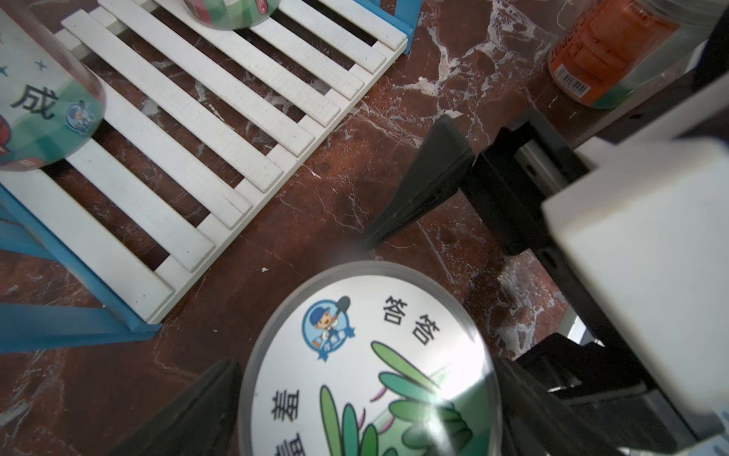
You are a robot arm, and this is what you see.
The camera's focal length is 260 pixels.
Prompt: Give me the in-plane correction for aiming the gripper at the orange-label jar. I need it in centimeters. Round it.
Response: Right by 19cm, up by 12cm

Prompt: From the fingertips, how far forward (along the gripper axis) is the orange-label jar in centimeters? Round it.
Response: 17cm

